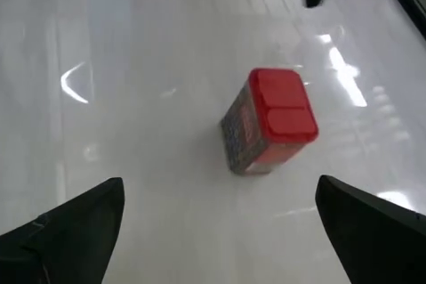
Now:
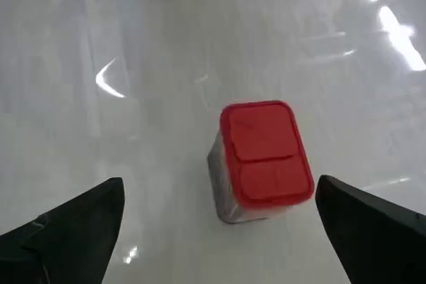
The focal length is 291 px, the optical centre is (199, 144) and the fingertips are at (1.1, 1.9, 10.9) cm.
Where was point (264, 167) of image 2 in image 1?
[284, 113]
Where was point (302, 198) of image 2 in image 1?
[311, 138]
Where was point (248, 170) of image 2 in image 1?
[272, 113]
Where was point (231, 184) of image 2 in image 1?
[259, 124]
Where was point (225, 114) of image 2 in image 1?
[253, 73]
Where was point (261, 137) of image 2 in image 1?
[281, 92]
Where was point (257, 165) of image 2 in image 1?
[279, 111]
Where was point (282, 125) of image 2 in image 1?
[294, 86]
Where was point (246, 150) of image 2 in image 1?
[271, 99]
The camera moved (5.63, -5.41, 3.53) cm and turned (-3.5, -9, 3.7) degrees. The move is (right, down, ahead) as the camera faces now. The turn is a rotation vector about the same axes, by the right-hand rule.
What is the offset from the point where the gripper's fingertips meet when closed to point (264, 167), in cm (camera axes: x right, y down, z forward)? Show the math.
In image 1: (284, 113)
Lens distortion: small
Corrected for the turn = (284, 113) rotated by (3.5, 9, -3.7) degrees = (335, 85)
Shift in y = 85 - 167 = -82 px
Pixels from centre = 85 - 144 = -59 px
Depth = (focal length × move down - pixels from centre × move ahead) / shift = (291 × (-5.41) - (-59) × 3.53) / (-82) = (-1574.31 - (-208.27)) / (-82) = -1366.04 / (-82) = 16.7 cm
Right of the camera = (x - centre x) × depth / focal length = (264 - 199) × 16.7 / 291 = 3.7 cm
Down from the camera = (y - centre y) × depth / focal length = (167 - 144) × 16.7 / 291 = 1.3 cm
Offset = (right, down, depth) - fingertips = (3.7, 1.3, 16.7) - (1.1, 1.9, 10.9) = (2.6, -0.6, 5.8) cm
Between the fingers? no
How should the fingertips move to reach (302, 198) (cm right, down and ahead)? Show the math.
In image 1: (311, 138)
Lens distortion: small
Corrected for the turn = (311, 138) rotated by (3.5, 9, -3.7) degrees = (367, 110)
Shift in y = 110 - 198 = -88 px
Pixels from centre = 110 - 144 = -34 px
Depth = (focal length × move down - pixels from centre × move ahead) / shift = (291 × (-5.41) - (-34) × 3.53) / (-88) = (-1574.31 - (-120.02)) / (-88) = -1454.29 / (-88) = 16.5 cm
Right of the camera = (x - centre x) × depth / focal length = (302 - 199) × 16.5 / 291 = 5.8 cm
Down from the camera = (y - centre y) × depth / focal length = (198 - 144) × 16.5 / 291 = 3.1 cm
Offset = (right, down, depth) - fingertips = (5.8, 3.1, 16.5) - (1.1, 1.9, 10.9) = (4.7, 1.2, 5.6) cm
Between the fingers? no
